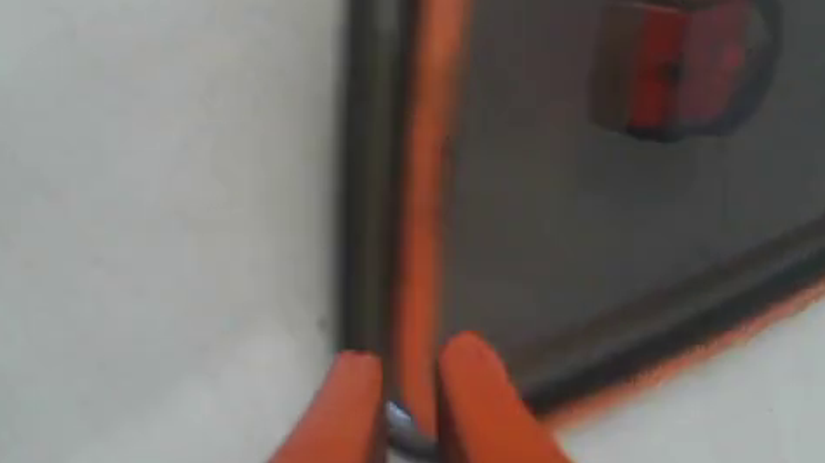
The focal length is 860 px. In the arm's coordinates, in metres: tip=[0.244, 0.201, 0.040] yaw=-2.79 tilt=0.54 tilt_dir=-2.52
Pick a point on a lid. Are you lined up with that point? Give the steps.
Lid: pixel (637, 185)
Where the gripper would land: (264, 295)
Error right in the image ≈ 0.098 m
Error up in the image ≈ 0.013 m
Image right, in the arm's axes = (cos(yaw), sin(yaw)) = (cos(-2.79), sin(-2.79)) = (-0.939, -0.344)
Image up, in the arm's axes = (-sin(yaw), cos(yaw)) = (0.344, -0.939)
Move = error right · image right + error up · image up = 0.098 · (-0.939, -0.344) + 0.013 · (0.344, -0.939) = (-0.088, -0.046) m
New position = tip + move = (0.244, 0.201) + (-0.088, -0.046) = (0.156, 0.155) m
Distance to move = √((-0.088)² + (-0.046)²) = 0.099 m
Lined up (within 0.02 m)? 0.099 ≥ 0.02, so no
